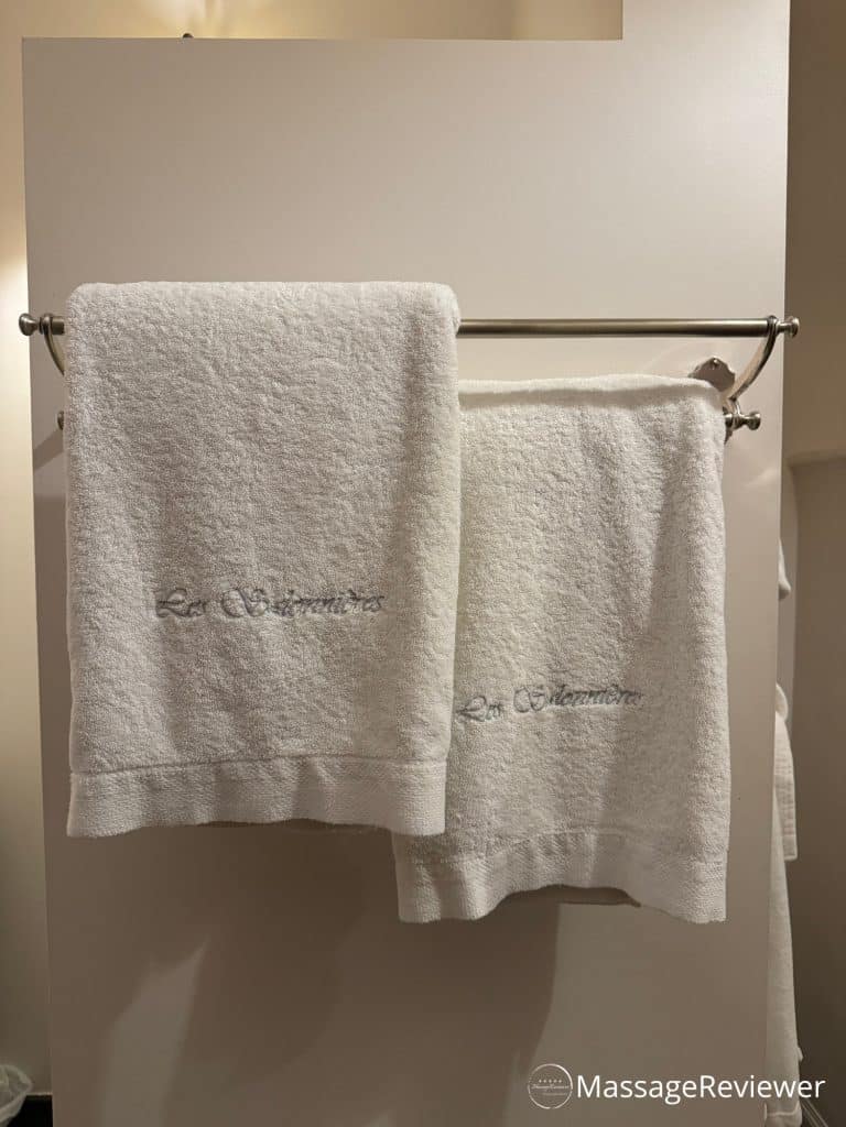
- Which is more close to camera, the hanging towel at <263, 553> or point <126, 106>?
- the hanging towel at <263, 553>
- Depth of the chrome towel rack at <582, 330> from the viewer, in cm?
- 76.9 centimeters
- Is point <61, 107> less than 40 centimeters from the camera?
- no
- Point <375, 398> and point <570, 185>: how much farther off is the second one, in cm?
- 15.8 centimeters
